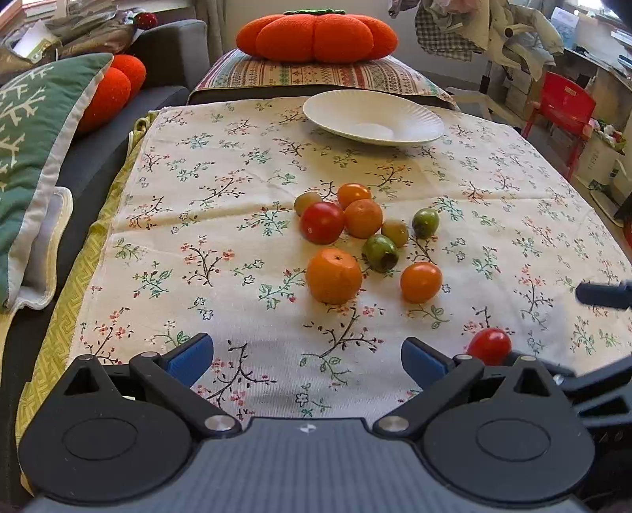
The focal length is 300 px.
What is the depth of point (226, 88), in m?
0.466
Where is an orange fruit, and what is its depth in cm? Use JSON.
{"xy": [332, 275], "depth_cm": 21.2}
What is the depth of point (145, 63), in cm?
49.3
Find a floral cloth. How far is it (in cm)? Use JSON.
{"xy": [205, 248], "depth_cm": 26.2}
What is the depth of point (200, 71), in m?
0.612
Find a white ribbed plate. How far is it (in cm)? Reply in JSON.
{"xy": [358, 115], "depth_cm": 43.0}
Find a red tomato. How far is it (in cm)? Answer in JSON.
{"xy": [323, 218], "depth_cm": 25.6}
